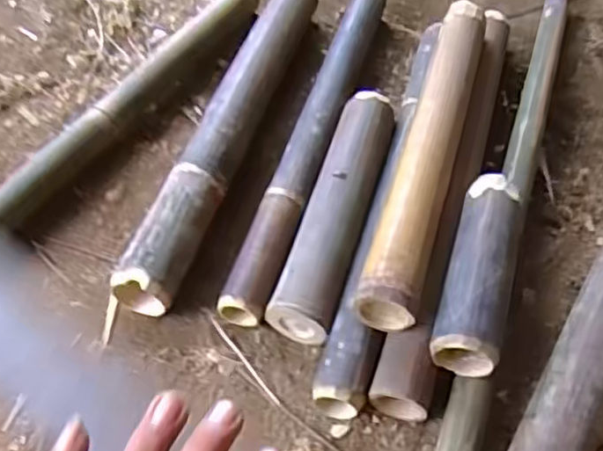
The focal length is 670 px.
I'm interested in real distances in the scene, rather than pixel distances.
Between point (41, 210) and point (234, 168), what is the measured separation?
0.738 ft

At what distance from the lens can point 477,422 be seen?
604 mm

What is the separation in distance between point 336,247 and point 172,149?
280mm

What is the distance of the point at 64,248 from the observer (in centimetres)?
75.0

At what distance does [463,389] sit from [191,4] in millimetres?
711

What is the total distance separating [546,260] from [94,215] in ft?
1.706

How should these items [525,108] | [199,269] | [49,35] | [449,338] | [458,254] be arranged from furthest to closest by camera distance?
[49,35] > [525,108] > [199,269] > [458,254] > [449,338]

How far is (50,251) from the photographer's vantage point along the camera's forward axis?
0.742 m

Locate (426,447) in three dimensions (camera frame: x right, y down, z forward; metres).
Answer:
(0.117, 0.208, 0.629)

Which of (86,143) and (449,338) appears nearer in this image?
(449,338)

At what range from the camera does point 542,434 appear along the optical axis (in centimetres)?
57.3

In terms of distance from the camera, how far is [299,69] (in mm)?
911

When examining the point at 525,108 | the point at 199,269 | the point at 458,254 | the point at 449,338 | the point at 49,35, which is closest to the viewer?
the point at 449,338

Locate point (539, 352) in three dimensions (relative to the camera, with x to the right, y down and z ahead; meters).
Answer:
(0.241, 0.130, 0.684)

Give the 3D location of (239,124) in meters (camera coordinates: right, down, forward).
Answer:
(-0.074, -0.121, 0.802)

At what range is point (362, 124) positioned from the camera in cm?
79.7

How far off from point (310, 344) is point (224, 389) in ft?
0.325

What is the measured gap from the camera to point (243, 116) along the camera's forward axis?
812 mm

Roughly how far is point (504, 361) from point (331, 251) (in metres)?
0.209

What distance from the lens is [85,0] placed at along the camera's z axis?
1006 millimetres

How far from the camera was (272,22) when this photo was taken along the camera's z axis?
2.928 ft

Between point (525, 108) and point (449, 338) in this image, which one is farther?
point (525, 108)

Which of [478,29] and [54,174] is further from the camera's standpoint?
[478,29]
